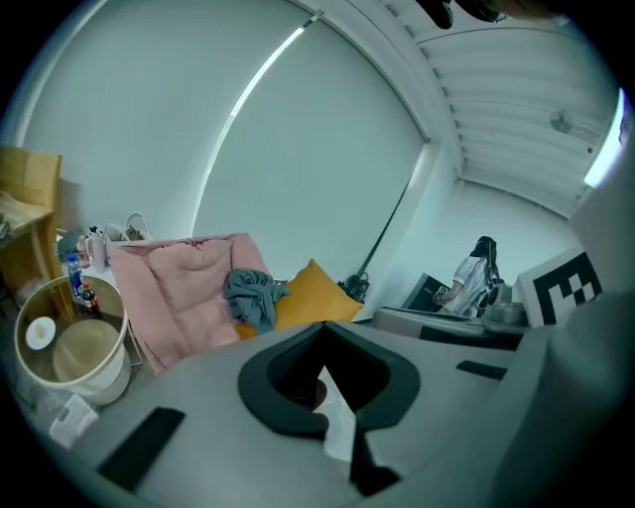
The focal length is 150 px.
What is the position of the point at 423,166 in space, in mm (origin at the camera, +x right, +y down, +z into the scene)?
(1258, -1044, 1444)

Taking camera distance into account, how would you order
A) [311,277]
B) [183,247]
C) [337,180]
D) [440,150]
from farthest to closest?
[440,150]
[337,180]
[311,277]
[183,247]

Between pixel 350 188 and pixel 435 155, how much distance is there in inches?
50.64

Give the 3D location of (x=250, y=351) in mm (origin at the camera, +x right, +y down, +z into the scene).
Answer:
(-35, 51, 65)

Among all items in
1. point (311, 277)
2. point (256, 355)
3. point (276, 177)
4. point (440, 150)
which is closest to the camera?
point (256, 355)

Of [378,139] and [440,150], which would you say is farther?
[440,150]

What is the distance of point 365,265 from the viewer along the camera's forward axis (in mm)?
1844

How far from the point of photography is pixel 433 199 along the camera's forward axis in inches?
62.63

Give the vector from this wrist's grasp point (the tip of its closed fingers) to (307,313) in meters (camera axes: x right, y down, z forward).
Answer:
(-0.061, 0.222, 0.542)

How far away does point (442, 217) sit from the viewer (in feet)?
6.398

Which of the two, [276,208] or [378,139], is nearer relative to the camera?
[276,208]

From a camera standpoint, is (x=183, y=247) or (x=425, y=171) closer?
(x=183, y=247)

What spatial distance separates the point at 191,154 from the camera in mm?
572

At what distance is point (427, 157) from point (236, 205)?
210.1cm

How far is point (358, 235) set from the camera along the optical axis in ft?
5.017

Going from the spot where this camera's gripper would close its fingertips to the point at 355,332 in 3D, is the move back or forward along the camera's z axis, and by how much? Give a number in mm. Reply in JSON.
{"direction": "back", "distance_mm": 23}

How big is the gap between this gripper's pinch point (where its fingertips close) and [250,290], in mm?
550

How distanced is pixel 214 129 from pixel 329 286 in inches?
41.24

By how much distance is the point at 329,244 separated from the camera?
4.537 ft

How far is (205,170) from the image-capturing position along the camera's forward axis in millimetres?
651

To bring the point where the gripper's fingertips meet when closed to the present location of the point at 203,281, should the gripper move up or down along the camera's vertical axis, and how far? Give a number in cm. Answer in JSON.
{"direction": "down", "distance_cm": 5.7}

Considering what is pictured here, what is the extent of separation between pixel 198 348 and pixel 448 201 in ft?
10.345

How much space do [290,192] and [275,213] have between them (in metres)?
0.174

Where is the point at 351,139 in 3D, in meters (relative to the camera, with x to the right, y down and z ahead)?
(0.258, -0.887, 0.995)

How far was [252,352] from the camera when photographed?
64 mm

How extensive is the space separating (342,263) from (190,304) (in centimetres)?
138.8

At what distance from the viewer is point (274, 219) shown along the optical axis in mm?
998
